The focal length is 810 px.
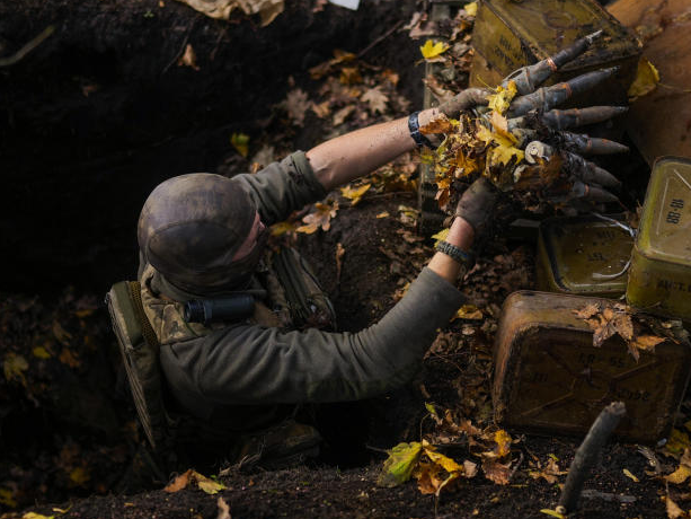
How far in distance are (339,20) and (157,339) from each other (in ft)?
11.7

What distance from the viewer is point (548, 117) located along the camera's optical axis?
381cm

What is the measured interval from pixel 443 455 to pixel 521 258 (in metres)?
1.58

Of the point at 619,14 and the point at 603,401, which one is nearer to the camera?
the point at 603,401

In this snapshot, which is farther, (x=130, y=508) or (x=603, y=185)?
(x=603, y=185)

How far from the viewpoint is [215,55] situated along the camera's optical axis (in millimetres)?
6439

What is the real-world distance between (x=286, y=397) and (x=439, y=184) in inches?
51.2

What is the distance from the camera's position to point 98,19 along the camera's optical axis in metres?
6.24

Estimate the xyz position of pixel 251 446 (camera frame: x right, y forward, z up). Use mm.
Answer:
(-500, 4404, -1003)

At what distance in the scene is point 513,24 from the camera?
4384 mm

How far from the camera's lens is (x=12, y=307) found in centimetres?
729

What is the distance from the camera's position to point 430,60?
213 inches

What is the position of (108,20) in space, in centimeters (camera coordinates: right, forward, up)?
(-180, 624, 182)

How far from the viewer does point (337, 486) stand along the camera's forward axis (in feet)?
12.7

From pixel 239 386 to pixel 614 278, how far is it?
2.00 meters

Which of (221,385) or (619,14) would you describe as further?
(619,14)

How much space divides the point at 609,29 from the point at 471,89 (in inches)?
35.1

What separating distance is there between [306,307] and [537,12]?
83.5 inches

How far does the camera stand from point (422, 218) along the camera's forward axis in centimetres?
509

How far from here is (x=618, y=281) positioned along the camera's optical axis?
13.7ft

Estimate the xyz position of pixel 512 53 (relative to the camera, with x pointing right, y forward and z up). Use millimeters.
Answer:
(926, 4417, 1143)

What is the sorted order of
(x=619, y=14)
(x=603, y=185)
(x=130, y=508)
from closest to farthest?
(x=130, y=508) < (x=603, y=185) < (x=619, y=14)

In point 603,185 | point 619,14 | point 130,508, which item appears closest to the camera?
point 130,508
